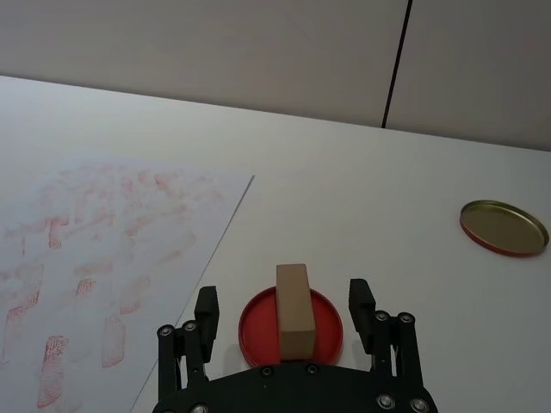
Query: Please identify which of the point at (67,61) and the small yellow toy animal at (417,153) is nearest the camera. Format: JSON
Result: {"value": null}
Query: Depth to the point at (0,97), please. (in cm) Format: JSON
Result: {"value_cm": 48.2}
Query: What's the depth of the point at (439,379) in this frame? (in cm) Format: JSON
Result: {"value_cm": 19.8}
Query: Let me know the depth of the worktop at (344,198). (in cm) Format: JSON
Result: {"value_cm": 31.9}
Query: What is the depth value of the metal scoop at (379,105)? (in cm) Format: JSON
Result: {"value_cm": null}
